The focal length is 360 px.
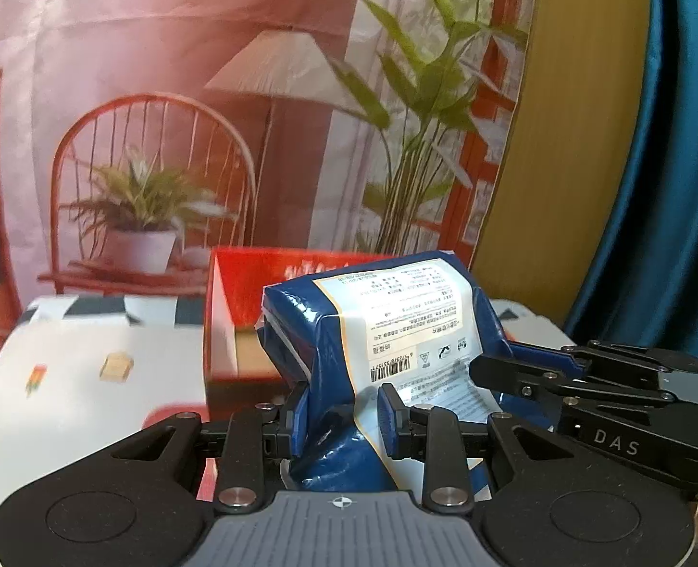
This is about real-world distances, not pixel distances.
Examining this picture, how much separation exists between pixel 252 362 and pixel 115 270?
0.393 m

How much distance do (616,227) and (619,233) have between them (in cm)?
1.9

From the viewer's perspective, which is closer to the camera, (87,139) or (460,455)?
(460,455)

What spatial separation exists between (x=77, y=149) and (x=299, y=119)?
0.397m

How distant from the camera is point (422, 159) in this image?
2.139ft

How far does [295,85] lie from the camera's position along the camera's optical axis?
1.737 ft

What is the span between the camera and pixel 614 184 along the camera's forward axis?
2.145 ft

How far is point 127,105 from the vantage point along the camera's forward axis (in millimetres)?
460

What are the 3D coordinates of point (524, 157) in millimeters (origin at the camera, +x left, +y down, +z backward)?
(-379, -276, -684)

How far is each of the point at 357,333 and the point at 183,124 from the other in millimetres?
537

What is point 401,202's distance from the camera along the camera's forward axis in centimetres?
68.5

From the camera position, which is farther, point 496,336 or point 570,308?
point 570,308

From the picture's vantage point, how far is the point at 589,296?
0.691 m

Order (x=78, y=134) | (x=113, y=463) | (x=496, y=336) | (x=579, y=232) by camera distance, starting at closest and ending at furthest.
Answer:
(x=113, y=463) → (x=496, y=336) → (x=78, y=134) → (x=579, y=232)

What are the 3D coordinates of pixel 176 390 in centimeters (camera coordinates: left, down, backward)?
(19.5, 11.8, -36.3)

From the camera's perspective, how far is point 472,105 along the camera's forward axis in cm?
61.7

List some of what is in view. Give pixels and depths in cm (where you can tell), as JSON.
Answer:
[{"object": "blue packet", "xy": [388, 318]}, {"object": "desk", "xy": [85, 366], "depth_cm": 35.2}]

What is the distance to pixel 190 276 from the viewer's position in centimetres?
64.1
